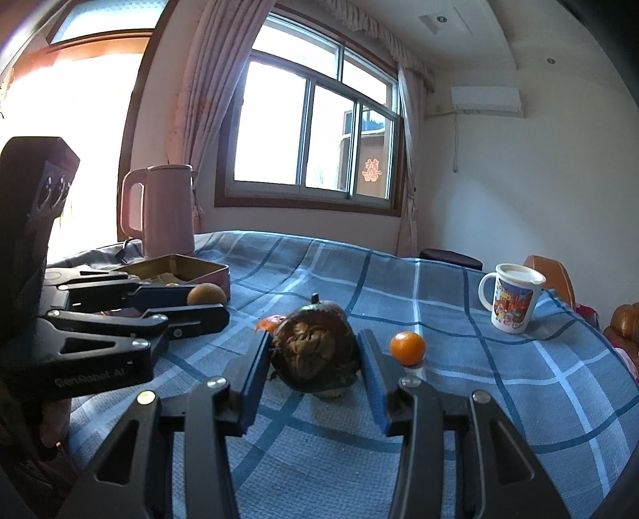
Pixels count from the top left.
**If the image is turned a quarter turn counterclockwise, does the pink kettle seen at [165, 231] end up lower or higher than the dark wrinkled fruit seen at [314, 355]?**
lower

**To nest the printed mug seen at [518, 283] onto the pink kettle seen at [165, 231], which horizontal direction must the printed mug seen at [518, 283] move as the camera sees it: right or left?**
left

